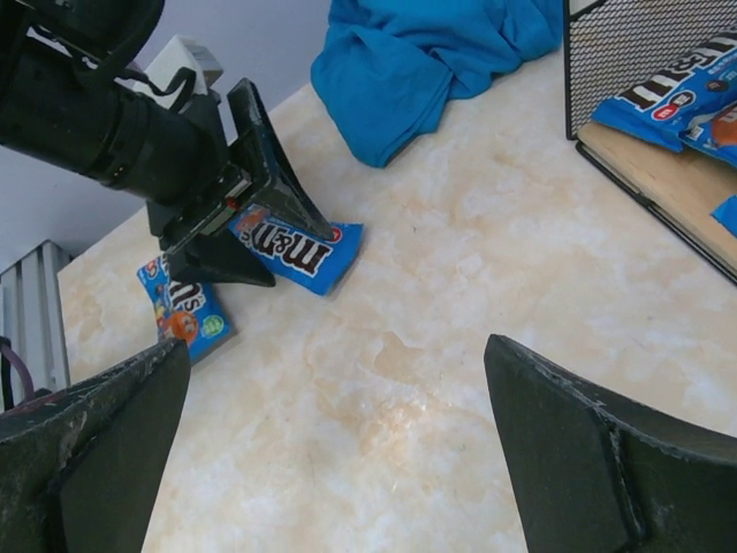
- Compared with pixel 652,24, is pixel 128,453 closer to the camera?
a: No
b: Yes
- b
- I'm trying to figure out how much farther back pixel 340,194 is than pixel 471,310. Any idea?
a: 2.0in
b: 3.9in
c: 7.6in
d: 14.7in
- b
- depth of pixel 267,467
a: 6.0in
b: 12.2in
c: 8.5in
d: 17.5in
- b
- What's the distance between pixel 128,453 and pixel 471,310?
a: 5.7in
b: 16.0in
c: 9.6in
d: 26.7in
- c
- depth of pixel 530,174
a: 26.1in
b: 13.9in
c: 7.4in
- b
